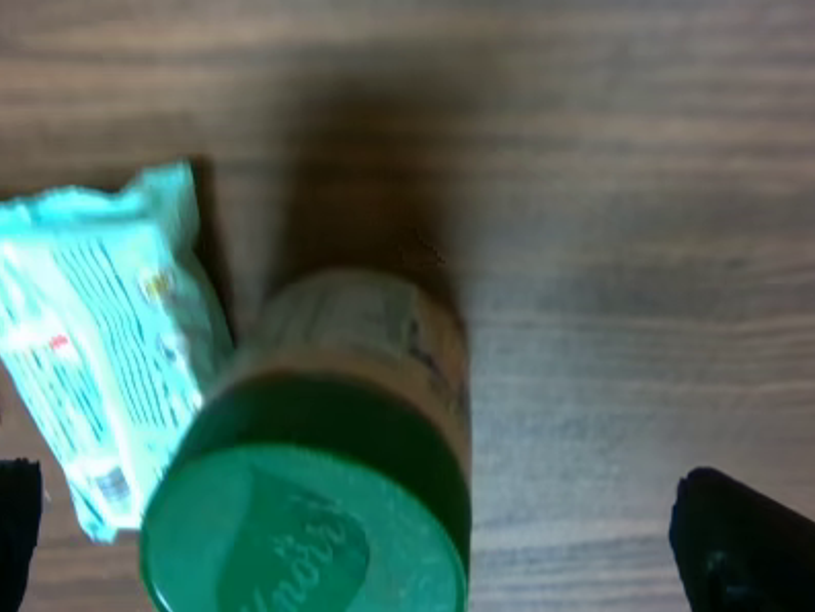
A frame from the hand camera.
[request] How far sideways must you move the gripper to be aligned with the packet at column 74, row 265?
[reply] 75 mm to the left.
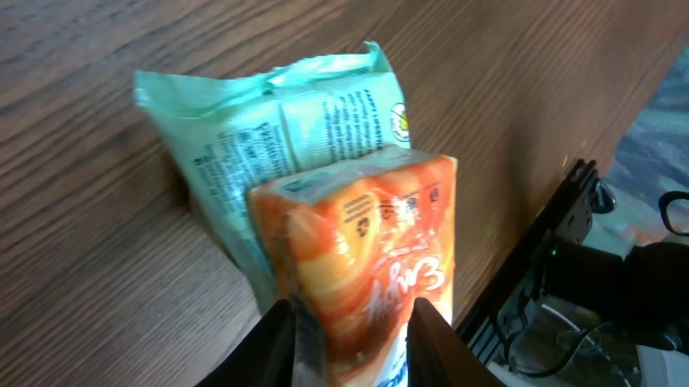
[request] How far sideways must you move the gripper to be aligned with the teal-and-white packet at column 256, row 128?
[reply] 23 mm to the left.
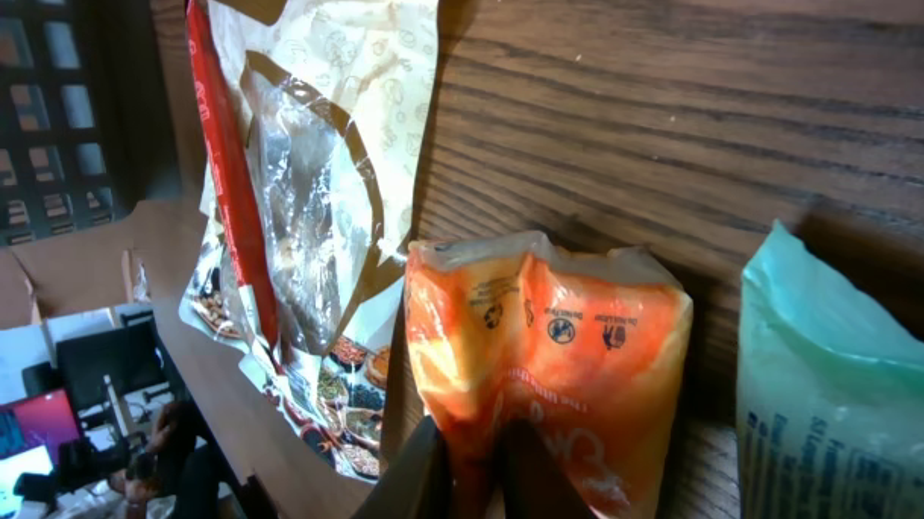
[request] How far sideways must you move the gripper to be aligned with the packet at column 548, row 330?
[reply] 12 mm to the right.
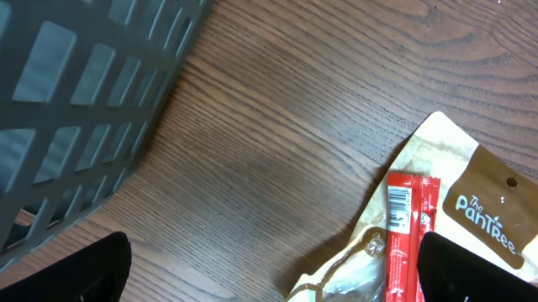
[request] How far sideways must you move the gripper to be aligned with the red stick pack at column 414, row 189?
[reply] 103 mm to the right.
